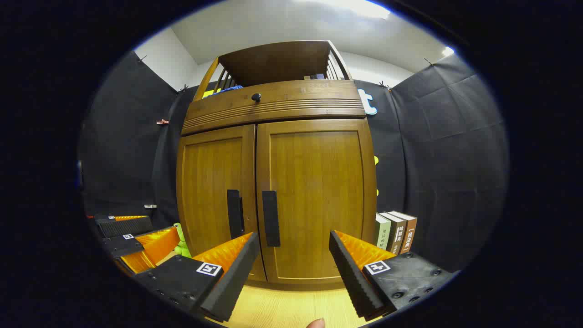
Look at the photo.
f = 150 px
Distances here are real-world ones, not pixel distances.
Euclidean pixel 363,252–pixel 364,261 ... 1.5 cm.
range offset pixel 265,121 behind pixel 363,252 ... 27.1 cm.
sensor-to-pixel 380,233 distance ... 37.3 cm.
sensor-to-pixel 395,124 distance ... 93.8 cm.
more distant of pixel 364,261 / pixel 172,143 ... Pixel 172,143.
